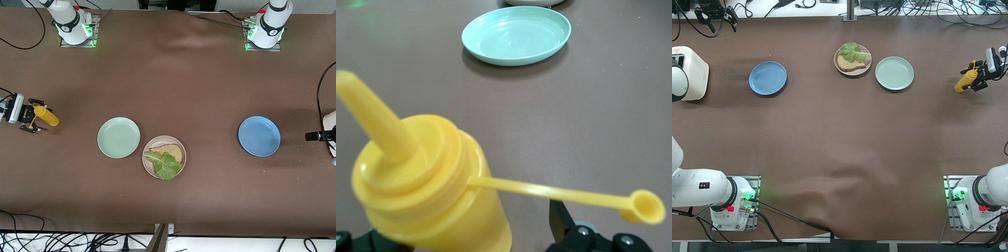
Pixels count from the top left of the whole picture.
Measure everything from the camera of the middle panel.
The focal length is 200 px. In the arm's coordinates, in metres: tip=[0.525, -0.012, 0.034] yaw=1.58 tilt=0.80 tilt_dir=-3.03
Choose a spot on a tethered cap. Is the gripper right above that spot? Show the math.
Tethered cap: at (646, 206)
Spot straight below the gripper: (498, 215)
Error right in the image ≈ 0.069 m
Error up in the image ≈ -0.035 m (as if seen from straight overhead; perspective puts the point's pixel above the landing spot)
Image right, in the arm's axes = (cos(yaw), sin(yaw)) = (cos(1.58), sin(1.58)) = (-0.009, 1.000)
Image up, in the arm's axes = (-sin(yaw), cos(yaw)) = (-1.000, -0.009)
Move = error right × image right + error up × image up = 0.069 × (-0.009, 1.000) + (-0.035) × (-1.000, -0.009) = (0.034, 0.069) m
Goal = tip + move = (0.525, -0.012) + (0.034, 0.069) = (0.559, 0.057) m
Length of the move = √(0.034² + 0.069²) = 0.077 m
Lined up (within 0.02 m)? 0.077 ≥ 0.02, so no
